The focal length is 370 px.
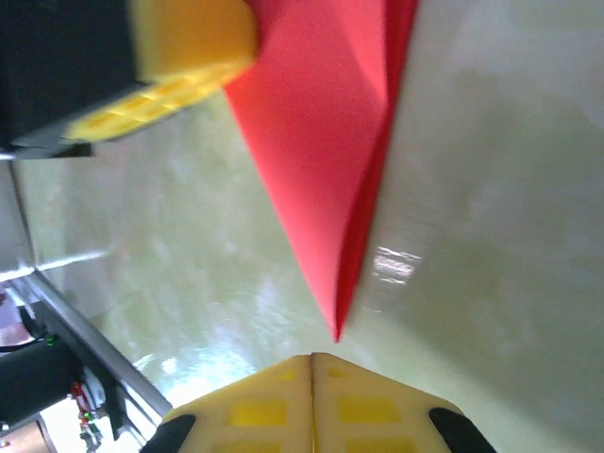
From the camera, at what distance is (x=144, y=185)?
0.616ft

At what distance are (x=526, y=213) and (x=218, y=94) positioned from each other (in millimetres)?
107

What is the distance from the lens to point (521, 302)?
0.269 ft

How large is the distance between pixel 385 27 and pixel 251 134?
0.056m

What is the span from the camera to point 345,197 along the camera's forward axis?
10.5 centimetres

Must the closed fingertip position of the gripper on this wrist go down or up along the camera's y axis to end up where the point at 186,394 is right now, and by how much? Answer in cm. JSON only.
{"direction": "down", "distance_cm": 6.3}

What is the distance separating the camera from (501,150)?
78 millimetres

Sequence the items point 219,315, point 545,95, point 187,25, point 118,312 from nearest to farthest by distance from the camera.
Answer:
point 545,95
point 187,25
point 219,315
point 118,312

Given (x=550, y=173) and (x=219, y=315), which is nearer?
(x=550, y=173)

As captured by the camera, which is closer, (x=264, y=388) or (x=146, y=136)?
(x=264, y=388)

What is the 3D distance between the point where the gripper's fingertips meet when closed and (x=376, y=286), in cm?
3.1

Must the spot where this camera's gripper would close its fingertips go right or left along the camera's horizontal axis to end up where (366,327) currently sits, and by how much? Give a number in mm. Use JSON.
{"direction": "right", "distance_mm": 17}

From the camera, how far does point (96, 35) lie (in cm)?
8.6

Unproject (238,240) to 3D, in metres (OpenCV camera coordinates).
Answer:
(-0.026, 0.005, 0.146)

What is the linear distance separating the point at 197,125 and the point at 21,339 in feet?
1.704

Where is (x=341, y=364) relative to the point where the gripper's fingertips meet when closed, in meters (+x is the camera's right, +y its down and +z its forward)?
(0.006, -0.005, -0.010)

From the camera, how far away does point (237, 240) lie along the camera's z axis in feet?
0.482

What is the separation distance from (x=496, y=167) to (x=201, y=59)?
80 millimetres

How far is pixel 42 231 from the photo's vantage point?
0.350 m

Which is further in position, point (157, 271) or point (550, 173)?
point (157, 271)

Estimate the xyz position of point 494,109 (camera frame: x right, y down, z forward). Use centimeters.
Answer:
(4.0, -2.5, 7.7)

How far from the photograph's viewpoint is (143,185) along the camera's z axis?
0.189 m

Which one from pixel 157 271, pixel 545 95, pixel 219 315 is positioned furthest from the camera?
pixel 157 271

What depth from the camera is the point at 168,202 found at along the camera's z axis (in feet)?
0.579

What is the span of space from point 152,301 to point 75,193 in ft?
0.366

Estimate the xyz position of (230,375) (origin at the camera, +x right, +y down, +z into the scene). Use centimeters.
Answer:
(-3.5, 7.1, 17.5)

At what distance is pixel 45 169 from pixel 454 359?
33.3 centimetres
